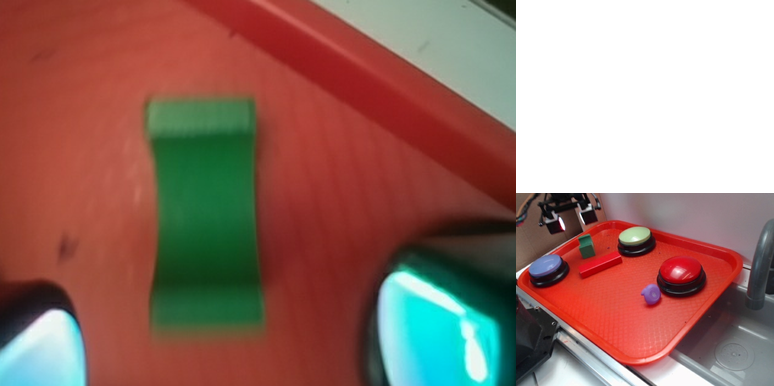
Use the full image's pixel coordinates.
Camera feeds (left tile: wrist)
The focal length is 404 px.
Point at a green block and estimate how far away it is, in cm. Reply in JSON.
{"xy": [206, 218], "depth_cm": 12.7}
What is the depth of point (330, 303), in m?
0.14
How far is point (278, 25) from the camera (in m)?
0.13
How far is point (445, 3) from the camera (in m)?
0.15
